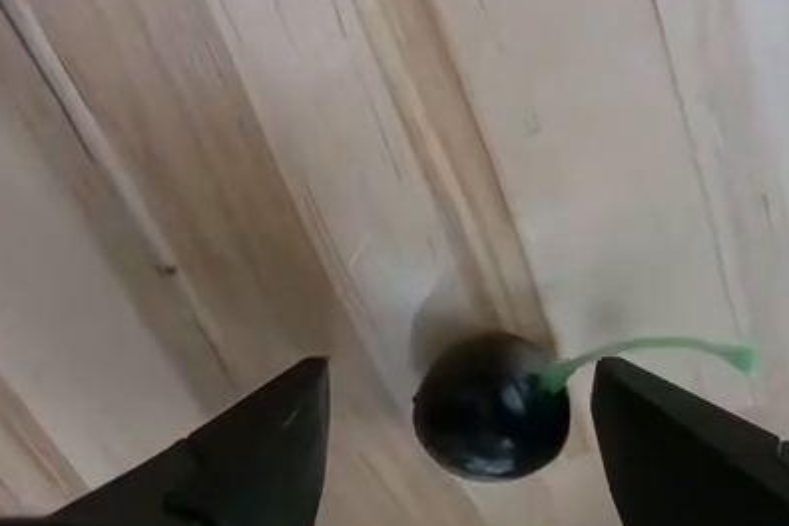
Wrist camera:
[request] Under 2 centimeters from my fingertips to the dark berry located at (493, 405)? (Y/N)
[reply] Y
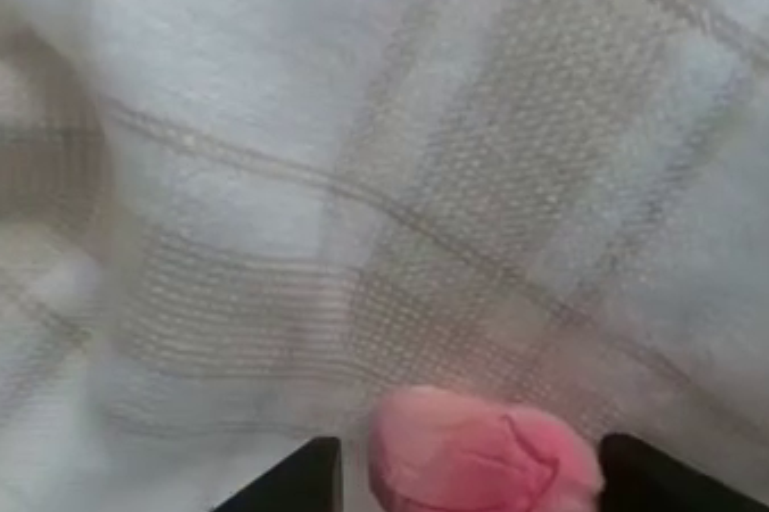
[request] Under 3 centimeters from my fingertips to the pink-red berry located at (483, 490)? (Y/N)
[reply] Y
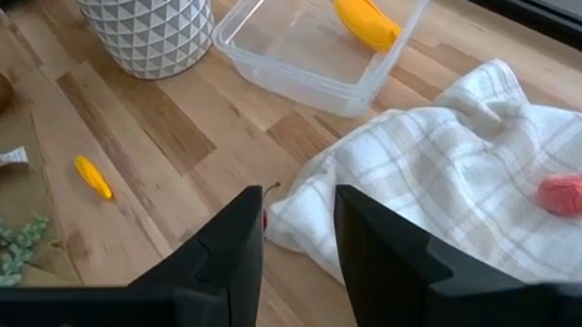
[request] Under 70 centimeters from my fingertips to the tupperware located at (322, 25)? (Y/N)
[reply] Y
